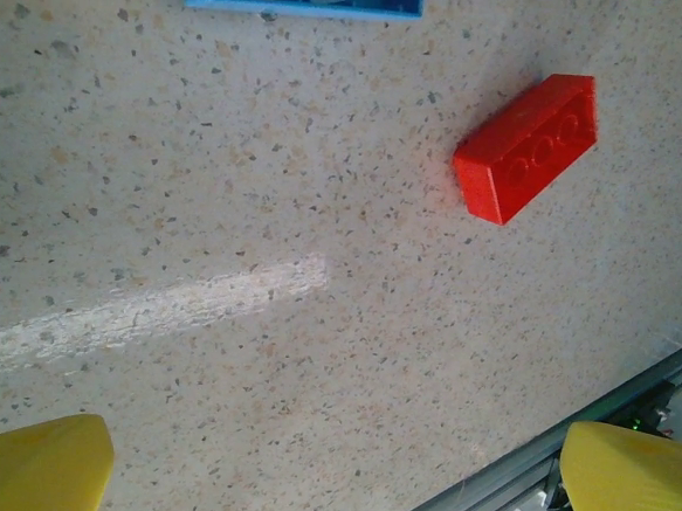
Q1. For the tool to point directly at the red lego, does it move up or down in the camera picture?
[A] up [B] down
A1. A

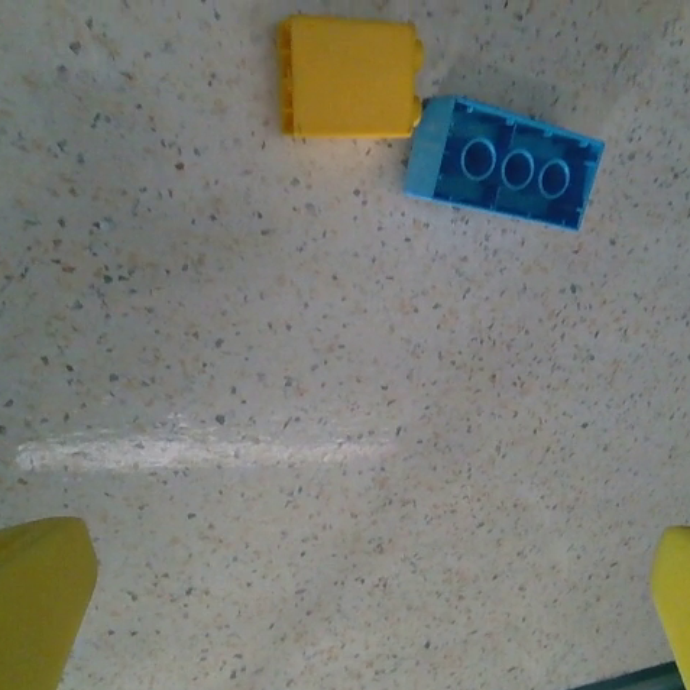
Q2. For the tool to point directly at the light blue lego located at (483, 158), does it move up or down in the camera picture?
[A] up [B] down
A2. A

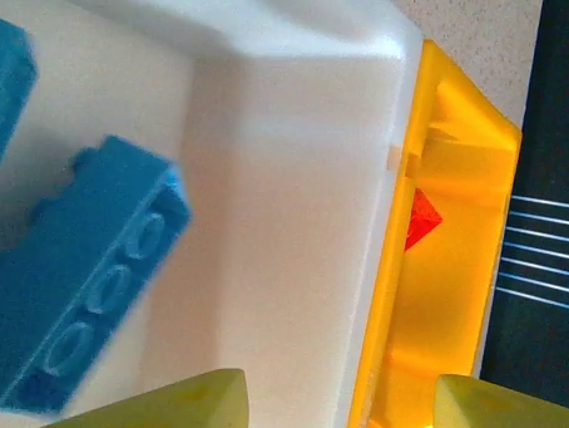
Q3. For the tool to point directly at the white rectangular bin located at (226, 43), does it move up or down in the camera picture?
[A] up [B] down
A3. A

